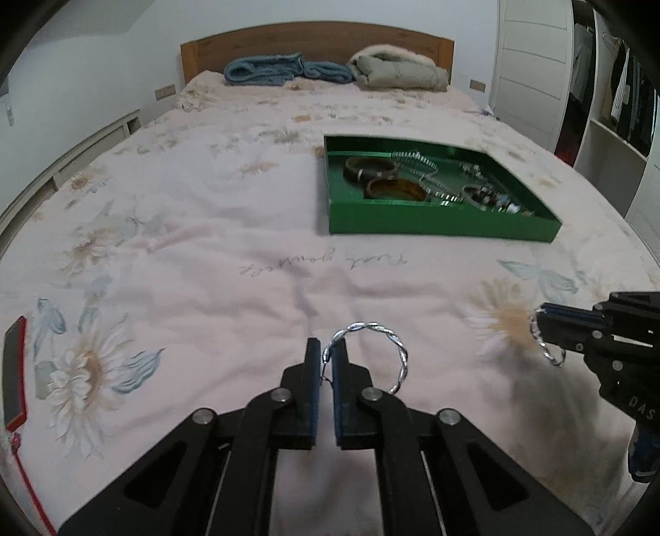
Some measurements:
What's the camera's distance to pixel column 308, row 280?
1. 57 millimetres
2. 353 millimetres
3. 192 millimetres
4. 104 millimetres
3
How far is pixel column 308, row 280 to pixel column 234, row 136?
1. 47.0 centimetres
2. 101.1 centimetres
1
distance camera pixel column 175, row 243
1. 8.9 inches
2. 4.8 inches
1
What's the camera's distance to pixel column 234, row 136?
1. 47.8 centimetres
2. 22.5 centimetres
1
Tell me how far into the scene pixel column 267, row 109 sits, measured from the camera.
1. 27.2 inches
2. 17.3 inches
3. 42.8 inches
1
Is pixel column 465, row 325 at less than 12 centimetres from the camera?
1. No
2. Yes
1
